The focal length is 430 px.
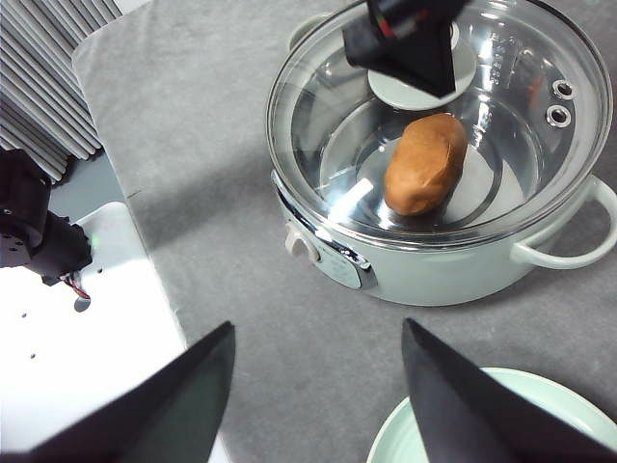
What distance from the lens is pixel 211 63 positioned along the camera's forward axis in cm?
59.4

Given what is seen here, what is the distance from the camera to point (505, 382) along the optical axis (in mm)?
333

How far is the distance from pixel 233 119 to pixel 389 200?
0.883 ft

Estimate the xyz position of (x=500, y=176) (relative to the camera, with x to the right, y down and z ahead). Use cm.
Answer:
(16.2, -4.8, 38.5)

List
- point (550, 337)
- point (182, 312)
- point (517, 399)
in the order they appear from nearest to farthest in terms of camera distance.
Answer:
point (517, 399) < point (550, 337) < point (182, 312)

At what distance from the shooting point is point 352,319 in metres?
0.401

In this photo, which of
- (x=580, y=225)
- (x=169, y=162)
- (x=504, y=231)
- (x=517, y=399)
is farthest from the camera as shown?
(x=169, y=162)

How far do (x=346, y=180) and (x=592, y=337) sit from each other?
24.5 cm

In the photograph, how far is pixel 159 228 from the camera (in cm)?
49.2

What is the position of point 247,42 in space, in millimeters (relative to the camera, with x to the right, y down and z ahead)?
(-95, -256, 597)

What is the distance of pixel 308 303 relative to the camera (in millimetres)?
417

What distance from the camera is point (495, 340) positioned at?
0.368 meters

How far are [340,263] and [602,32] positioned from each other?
0.419 m

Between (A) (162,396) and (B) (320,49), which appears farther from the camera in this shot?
(B) (320,49)

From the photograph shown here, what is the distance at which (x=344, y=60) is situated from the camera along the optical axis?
0.393m

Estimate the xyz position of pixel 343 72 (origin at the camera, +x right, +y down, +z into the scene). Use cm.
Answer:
(2.5, -14.4, 40.1)

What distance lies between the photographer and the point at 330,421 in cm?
36.7

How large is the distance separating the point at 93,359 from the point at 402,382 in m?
0.303

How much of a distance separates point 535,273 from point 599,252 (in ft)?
0.423

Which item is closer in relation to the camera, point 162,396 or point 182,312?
point 162,396

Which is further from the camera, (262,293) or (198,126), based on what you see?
(198,126)

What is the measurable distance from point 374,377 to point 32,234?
34.3 cm

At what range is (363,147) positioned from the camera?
1.431 ft
